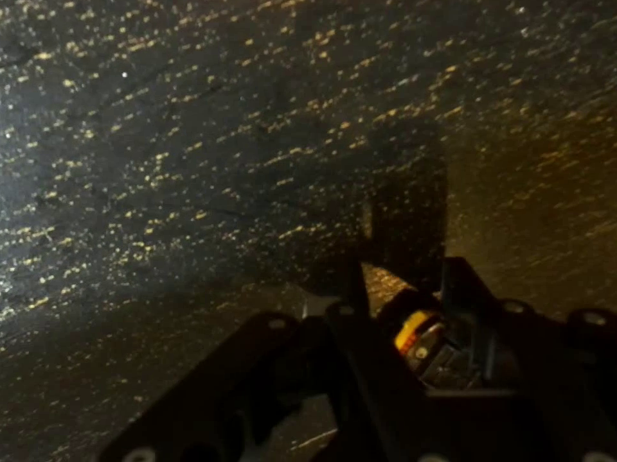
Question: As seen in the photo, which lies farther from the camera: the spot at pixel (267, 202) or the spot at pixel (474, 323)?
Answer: The spot at pixel (267, 202)

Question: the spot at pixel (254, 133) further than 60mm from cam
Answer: Yes

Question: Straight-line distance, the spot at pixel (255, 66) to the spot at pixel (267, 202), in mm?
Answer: 43mm

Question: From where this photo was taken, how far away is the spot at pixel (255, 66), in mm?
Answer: 147mm

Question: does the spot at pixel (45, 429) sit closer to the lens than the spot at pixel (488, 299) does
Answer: No

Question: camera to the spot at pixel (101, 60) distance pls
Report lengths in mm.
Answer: 140mm

